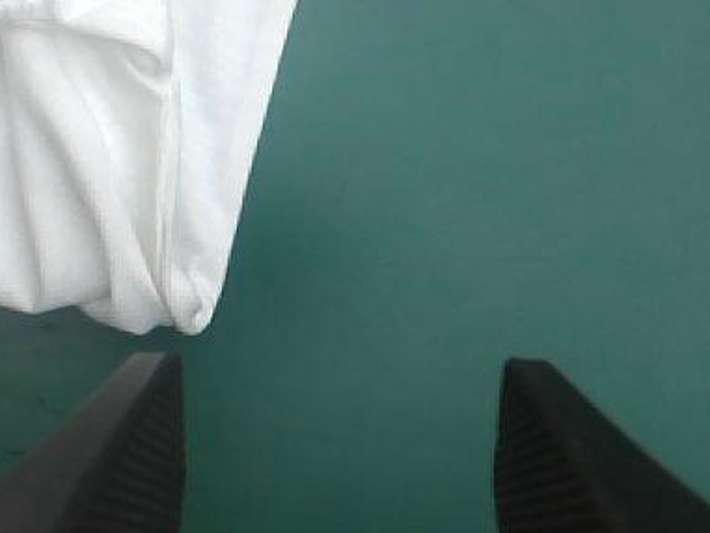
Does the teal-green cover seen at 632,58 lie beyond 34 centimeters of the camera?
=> no
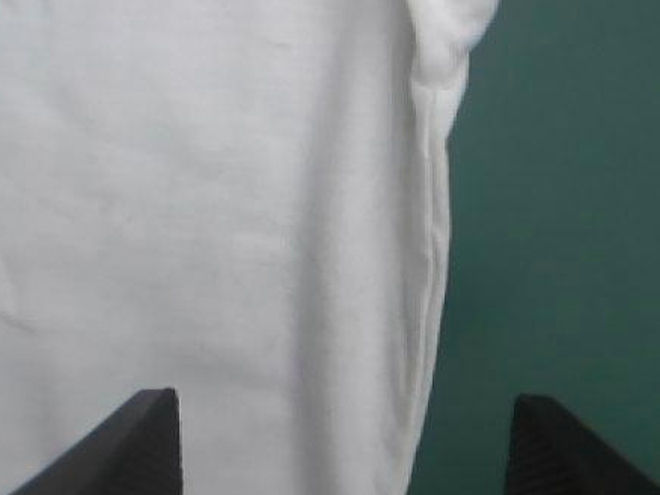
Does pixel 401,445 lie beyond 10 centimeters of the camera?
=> yes
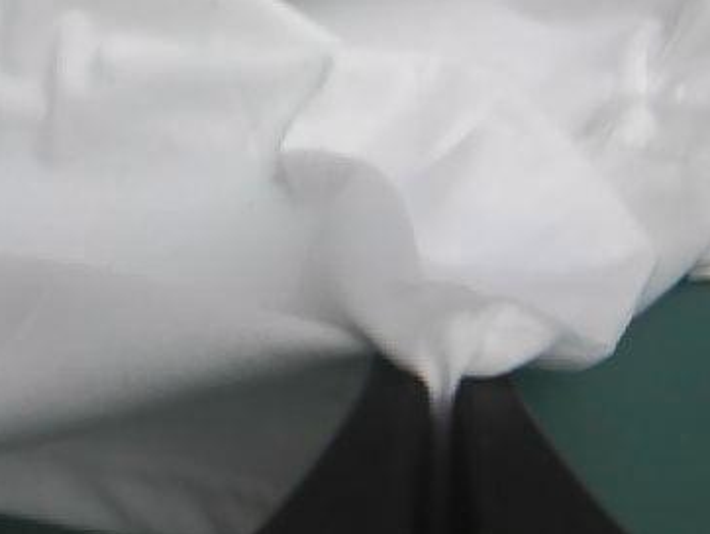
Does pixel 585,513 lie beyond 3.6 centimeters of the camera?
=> yes
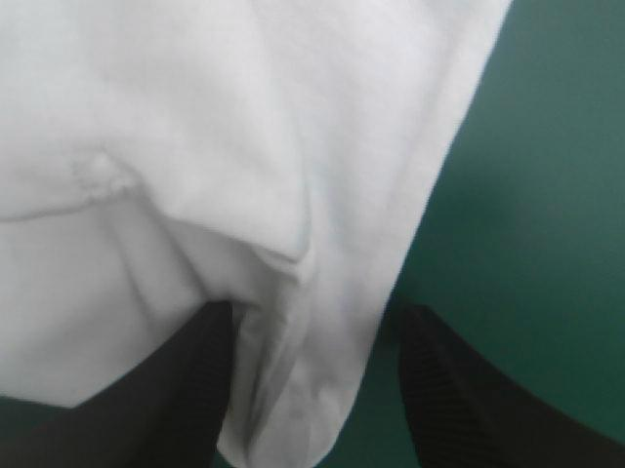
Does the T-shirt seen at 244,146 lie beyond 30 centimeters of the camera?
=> no
